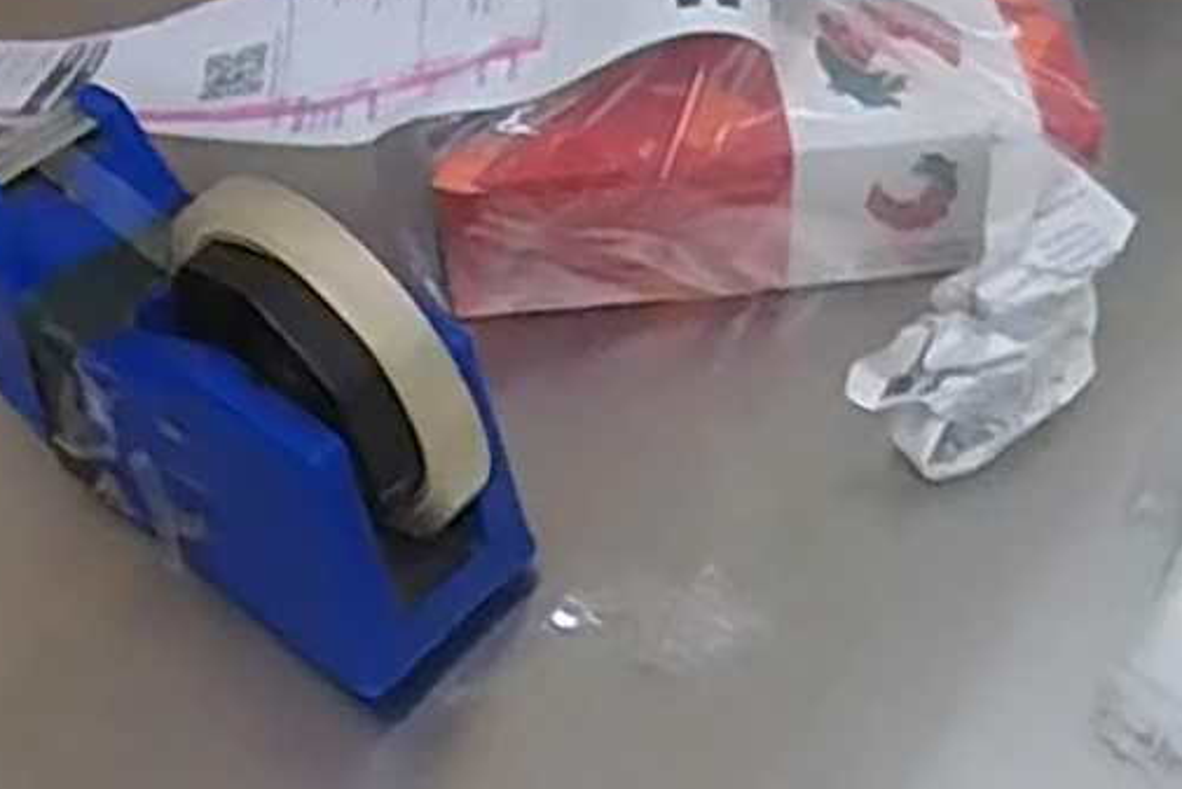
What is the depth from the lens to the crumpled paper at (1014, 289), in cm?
42.0
